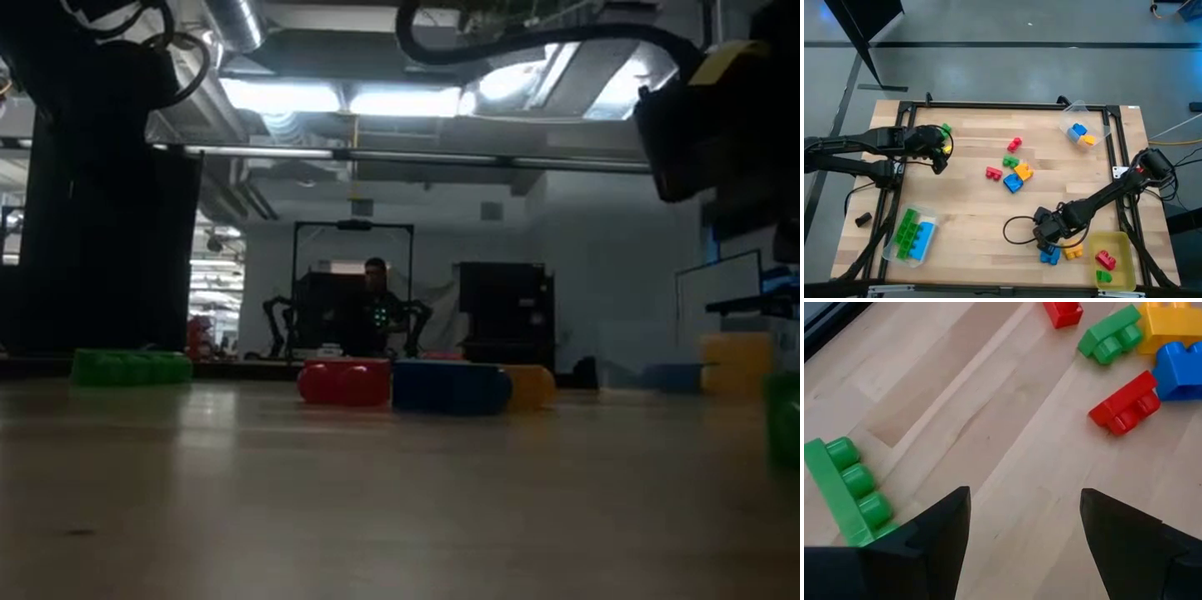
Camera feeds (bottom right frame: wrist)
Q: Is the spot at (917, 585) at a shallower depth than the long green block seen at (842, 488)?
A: yes
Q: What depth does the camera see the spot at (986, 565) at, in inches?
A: About 9.2 inches.
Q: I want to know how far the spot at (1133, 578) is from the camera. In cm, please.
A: 7.1 centimeters or so.
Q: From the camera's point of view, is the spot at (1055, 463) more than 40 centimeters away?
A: no
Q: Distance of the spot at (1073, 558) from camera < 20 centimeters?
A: no
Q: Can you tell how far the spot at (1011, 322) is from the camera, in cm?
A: About 32.2 centimeters from the camera.
